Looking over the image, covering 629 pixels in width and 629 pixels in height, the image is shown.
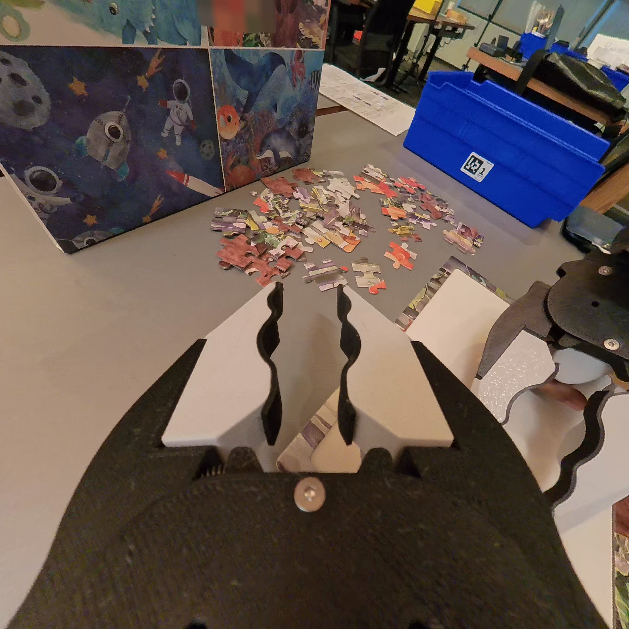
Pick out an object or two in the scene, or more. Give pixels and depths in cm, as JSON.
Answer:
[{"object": "blue bin", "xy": [504, 160], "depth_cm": 40.1}, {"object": "grey table", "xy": [85, 340], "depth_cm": 16.5}, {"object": "picture box", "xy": [142, 129], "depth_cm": 19.1}]

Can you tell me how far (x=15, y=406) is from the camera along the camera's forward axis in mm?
138

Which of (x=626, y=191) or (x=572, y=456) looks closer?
(x=572, y=456)

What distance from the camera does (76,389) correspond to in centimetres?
15.0

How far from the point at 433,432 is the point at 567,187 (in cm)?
49.2

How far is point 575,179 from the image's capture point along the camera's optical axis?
360 mm

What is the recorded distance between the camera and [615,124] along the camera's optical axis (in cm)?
107.9

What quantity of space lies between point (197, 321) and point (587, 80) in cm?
178.2

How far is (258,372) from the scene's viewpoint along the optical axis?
0.267ft

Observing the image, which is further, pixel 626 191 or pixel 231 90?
pixel 626 191

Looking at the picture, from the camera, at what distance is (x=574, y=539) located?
172 millimetres

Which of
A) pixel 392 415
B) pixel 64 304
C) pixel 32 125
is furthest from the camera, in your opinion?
pixel 64 304

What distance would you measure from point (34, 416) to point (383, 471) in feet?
0.596

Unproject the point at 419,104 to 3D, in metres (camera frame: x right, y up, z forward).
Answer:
(0.172, 0.344, 0.433)

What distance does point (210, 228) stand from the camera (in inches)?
9.71

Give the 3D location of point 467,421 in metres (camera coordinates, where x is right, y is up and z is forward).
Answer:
(0.039, -0.028, 0.068)

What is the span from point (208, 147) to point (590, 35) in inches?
271.55

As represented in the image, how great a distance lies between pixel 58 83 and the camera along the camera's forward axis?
0.480ft
